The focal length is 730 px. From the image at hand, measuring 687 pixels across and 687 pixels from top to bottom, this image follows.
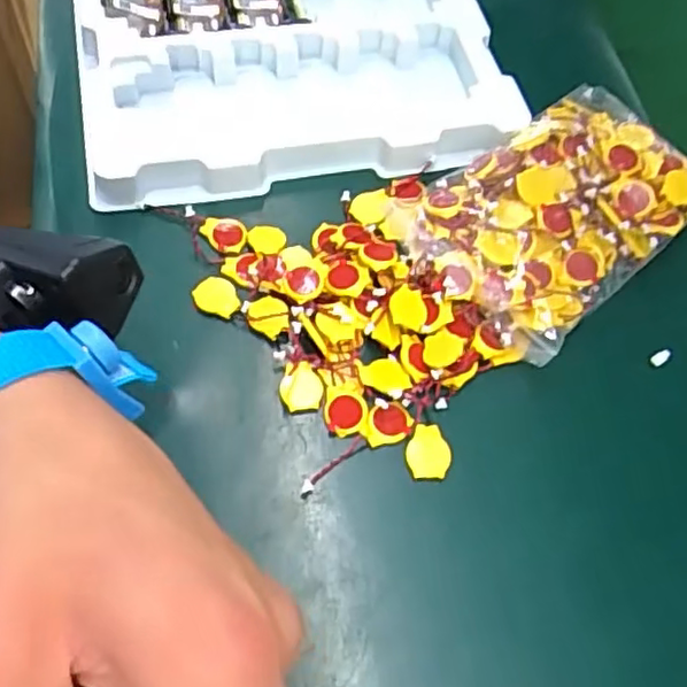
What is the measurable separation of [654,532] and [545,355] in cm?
9.5

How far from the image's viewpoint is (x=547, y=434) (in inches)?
13.71

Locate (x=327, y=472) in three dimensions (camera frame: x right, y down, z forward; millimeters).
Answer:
(-7, 58, 327)

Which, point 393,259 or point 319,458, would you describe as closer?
point 319,458

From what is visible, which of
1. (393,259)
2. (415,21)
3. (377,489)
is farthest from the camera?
(415,21)

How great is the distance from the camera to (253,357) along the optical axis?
35.0 cm

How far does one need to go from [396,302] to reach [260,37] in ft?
0.645

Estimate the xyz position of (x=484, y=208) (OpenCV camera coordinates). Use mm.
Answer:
(70, -67, 361)

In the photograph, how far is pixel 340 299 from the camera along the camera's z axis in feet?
1.171

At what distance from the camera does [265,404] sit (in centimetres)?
34.0

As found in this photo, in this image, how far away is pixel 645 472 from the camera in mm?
346

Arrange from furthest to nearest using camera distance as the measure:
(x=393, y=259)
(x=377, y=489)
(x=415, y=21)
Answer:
(x=415, y=21), (x=393, y=259), (x=377, y=489)

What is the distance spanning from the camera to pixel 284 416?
33.9 cm

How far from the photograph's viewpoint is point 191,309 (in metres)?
0.362

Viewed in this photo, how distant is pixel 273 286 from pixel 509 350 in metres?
0.119

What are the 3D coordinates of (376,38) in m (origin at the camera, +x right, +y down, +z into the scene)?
(0.020, -0.184, 0.436)

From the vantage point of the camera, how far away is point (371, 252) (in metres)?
0.368

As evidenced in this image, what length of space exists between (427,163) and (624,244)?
0.114 metres

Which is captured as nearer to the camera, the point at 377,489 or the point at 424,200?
the point at 377,489

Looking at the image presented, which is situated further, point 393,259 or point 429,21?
point 429,21

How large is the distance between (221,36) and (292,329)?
197 millimetres

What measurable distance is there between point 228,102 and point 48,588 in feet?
1.165

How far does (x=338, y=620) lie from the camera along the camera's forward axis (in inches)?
11.75
